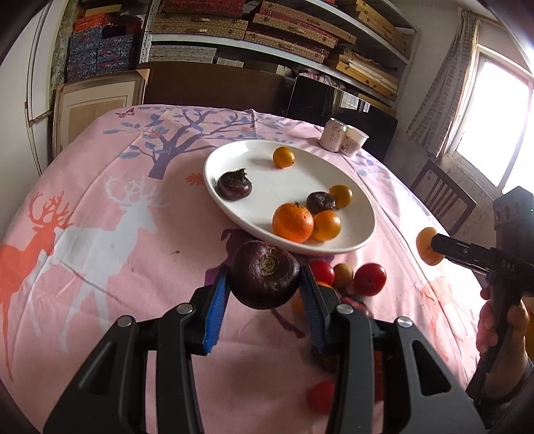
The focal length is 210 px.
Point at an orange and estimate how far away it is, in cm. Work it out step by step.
Position in the image: (292, 219)
Edge pixels: (273, 214), (313, 228)
Size in the image = sqrt((313 - 273)^2 + (228 - 214)^2) = 42 px
Actual size ≈ 4.5 cm
Depth = focal length * actual size / size in the image = 210 * 4.5 / 42 = 22.5 cm
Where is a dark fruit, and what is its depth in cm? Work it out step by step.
Position in the image: (264, 271)
Edge pixels: (231, 265), (296, 289)
Size in the image = sqrt((296 - 231)^2 + (289 - 265)^2) = 69 px
Actual size ≈ 3.9 cm
Depth = focal length * actual size / size in the image = 210 * 3.9 / 69 = 11.9 cm
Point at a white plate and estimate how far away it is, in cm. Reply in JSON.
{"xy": [275, 186], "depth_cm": 31.3}
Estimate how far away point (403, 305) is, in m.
0.202
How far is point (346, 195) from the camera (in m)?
0.293
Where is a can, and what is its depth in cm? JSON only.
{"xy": [332, 136], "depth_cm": 52.5}
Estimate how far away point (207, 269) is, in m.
0.186
